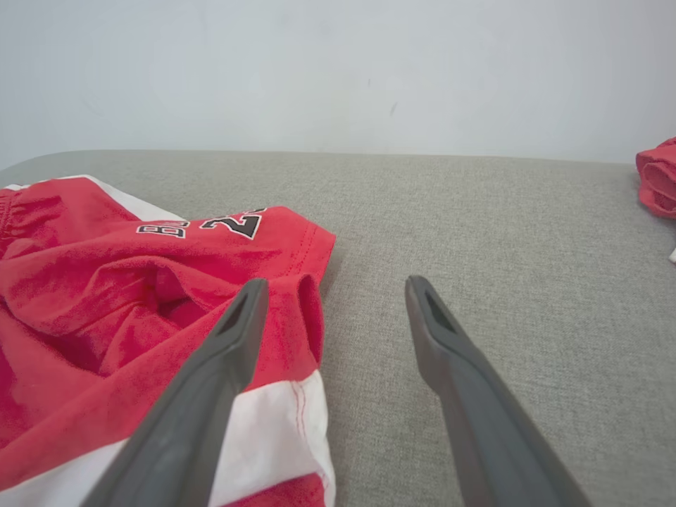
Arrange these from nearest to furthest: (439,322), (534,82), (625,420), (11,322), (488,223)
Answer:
(439,322)
(625,420)
(11,322)
(488,223)
(534,82)

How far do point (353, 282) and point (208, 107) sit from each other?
0.52 meters

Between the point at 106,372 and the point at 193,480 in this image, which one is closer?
the point at 193,480

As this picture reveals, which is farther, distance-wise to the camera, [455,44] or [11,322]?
[455,44]

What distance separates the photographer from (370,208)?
0.890 feet

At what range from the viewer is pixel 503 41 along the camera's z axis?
0.42 m

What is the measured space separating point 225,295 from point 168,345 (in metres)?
0.04

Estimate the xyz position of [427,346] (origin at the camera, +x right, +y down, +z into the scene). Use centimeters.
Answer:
(2.3, 2.4, 8.7)

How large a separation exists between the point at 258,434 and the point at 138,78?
0.69 metres

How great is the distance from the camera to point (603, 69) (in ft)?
1.29

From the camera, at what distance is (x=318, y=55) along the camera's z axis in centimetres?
49.7

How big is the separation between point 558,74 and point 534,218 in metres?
0.29

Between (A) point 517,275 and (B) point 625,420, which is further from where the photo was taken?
(A) point 517,275

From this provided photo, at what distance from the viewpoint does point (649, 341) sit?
0.504 feet

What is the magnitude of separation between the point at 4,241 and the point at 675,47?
65.1cm

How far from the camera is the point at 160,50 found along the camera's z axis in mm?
572

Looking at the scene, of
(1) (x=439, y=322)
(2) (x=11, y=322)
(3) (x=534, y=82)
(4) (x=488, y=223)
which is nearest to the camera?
(1) (x=439, y=322)

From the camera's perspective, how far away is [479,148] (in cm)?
49.3

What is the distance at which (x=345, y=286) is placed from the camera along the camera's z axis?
0.674ft

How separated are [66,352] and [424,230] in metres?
0.21

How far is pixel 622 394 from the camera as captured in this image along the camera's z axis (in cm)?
13.6

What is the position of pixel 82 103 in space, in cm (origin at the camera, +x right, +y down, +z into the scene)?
(-49.2, -28.8, 69.3)

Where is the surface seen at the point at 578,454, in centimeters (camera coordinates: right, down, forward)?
(9.3, 7.8, 12.2)
